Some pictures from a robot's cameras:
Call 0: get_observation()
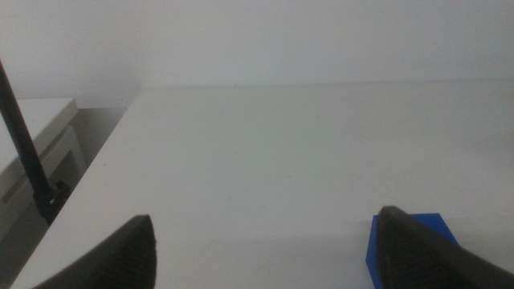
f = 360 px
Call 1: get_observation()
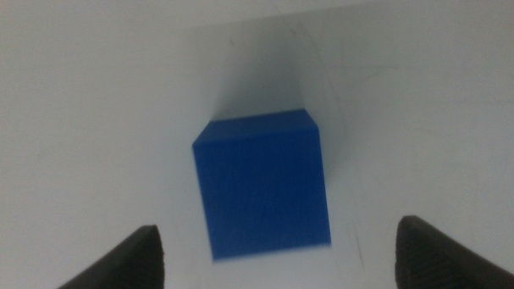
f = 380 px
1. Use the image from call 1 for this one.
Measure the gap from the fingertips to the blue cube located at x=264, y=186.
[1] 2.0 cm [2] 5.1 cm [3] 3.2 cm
3
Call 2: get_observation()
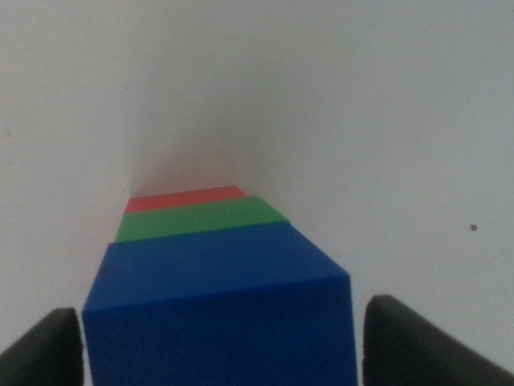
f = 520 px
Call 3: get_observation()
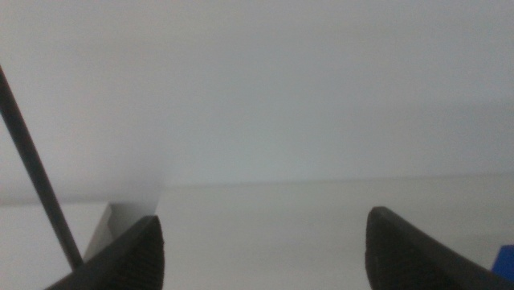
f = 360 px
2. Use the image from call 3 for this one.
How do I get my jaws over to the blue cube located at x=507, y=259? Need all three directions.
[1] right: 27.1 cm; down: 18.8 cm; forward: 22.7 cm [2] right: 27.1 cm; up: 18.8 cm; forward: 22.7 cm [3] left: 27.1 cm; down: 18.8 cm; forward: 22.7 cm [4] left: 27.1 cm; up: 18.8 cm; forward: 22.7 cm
1
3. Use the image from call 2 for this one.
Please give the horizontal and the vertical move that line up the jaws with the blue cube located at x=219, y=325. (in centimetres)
left: 0.2 cm; up: 0.0 cm
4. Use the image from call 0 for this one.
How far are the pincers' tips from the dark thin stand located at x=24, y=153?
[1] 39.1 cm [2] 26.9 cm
1
